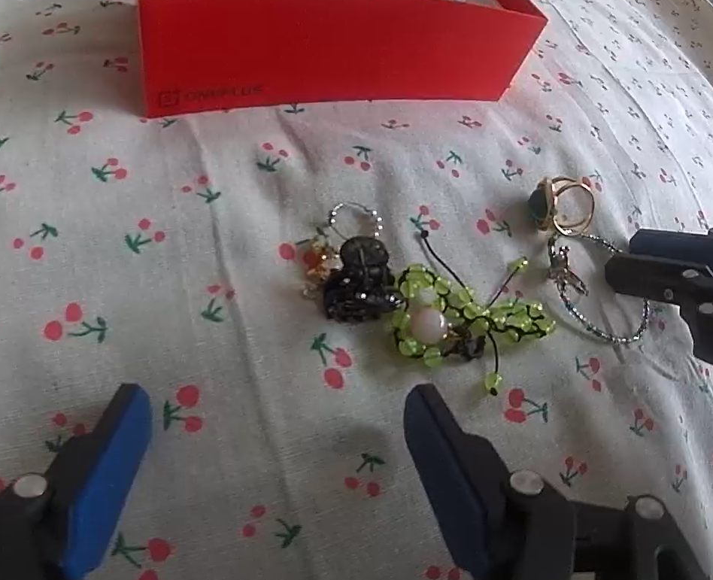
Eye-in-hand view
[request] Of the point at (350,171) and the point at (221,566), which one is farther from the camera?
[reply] The more distant is the point at (350,171).
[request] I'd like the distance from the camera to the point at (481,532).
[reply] It's roughly 2.8 in from the lens.
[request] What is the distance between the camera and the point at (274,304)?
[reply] I'd say 5.4 in.
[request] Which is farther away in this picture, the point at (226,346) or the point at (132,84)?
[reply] The point at (132,84), by depth.
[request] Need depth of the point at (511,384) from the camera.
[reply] That's 5.7 in.
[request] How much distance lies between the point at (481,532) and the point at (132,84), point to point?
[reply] Roughly 7.5 in in a straight line.
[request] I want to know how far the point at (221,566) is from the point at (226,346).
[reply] I'd say 2.4 in.
